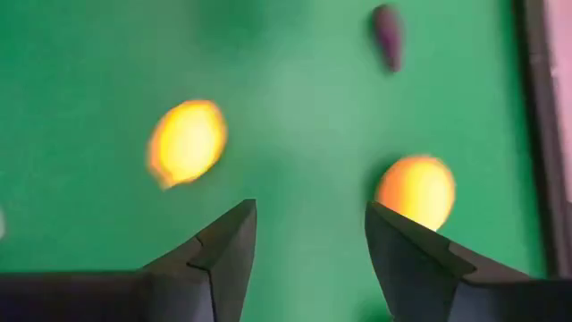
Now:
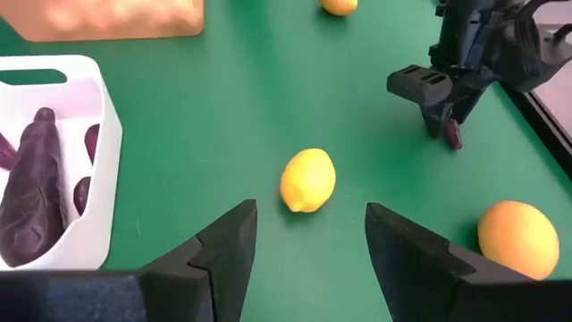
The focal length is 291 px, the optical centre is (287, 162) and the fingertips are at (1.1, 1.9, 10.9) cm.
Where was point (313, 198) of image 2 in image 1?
[193, 169]
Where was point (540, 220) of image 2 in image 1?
[436, 176]
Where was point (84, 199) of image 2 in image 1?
out of view
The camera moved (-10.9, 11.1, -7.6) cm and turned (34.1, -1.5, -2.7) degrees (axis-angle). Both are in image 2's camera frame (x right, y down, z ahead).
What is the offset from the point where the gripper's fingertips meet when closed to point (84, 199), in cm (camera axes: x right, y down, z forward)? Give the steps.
In image 1: out of view, so can't triangulate
Depth ≈ 25.5 cm
Right of the camera ≈ -18.0 cm
Down from the camera ≈ 3.3 cm
Offset = (right, down, depth) - fingertips = (-18.0, 3.3, 25.5) - (1.1, 1.9, 10.9) = (-19.1, 1.4, 14.6) cm
Between the fingers? no
